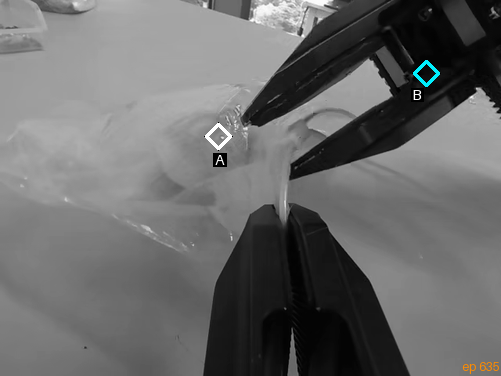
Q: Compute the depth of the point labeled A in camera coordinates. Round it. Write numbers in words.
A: Eighteen centimetres
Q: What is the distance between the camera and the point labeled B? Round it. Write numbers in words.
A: Twelve centimetres
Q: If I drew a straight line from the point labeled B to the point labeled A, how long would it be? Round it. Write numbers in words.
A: Eleven centimetres
